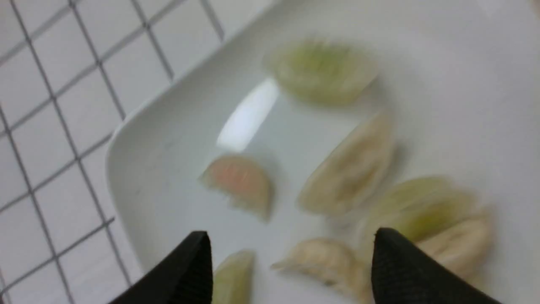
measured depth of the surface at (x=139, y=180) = 248 mm
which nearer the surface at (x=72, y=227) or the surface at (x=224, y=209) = The surface at (x=224, y=209)
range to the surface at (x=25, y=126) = 283 mm
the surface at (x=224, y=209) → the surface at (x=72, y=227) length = 119 mm
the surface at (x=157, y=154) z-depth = 247 mm
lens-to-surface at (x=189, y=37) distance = 248 mm
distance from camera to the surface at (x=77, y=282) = 268 mm
